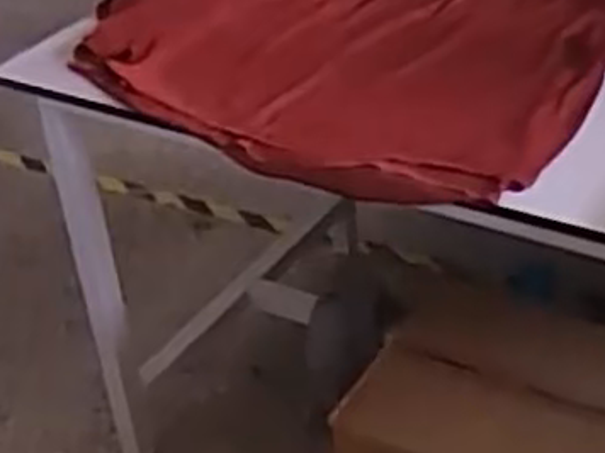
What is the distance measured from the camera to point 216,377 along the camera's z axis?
2.26 meters

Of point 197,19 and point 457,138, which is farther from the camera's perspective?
point 197,19

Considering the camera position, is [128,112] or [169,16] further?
[169,16]

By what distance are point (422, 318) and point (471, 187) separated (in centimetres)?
60.1

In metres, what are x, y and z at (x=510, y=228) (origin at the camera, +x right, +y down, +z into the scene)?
(0.227, 0.002, 1.245)

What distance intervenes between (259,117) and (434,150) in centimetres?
22.2

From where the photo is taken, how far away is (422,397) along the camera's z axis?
5.666 feet

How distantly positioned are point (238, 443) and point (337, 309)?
306 millimetres

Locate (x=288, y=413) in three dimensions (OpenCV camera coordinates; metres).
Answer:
(-0.025, 0.334, 2.073)

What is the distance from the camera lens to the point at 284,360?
7.326ft

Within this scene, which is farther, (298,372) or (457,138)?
(298,372)

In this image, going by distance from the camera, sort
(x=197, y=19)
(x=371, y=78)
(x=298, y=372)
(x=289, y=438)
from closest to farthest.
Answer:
(x=371, y=78), (x=197, y=19), (x=289, y=438), (x=298, y=372)

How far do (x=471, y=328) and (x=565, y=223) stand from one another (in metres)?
0.60

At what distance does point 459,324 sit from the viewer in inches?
70.27

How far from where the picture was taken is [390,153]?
54.20 inches

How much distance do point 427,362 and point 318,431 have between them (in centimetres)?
32.3

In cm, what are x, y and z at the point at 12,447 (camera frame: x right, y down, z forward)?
(-53.0, 40.5, 216.1)

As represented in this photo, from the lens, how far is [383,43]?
1.61m

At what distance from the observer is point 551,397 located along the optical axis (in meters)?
1.66

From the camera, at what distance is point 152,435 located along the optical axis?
2193mm

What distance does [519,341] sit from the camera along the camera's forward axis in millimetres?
1738

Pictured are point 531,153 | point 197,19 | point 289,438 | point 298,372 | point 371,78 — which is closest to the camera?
point 531,153

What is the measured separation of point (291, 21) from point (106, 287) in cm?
50.4
